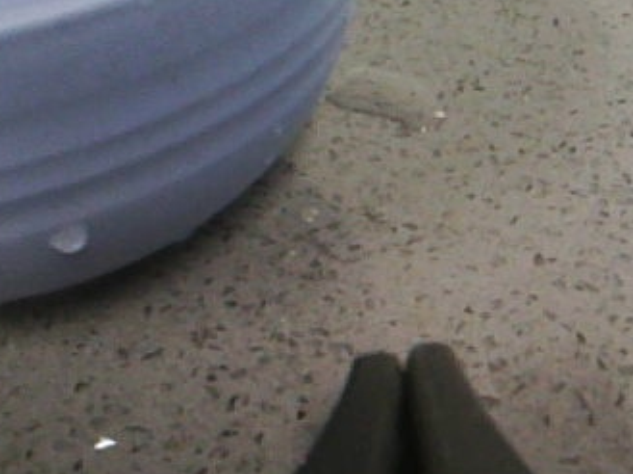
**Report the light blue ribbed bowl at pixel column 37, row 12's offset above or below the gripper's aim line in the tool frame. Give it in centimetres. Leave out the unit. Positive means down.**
-4.8

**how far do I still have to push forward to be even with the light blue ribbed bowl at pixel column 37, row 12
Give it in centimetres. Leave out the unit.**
1.5

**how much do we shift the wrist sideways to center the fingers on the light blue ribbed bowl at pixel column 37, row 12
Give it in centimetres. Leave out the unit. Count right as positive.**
-4.5

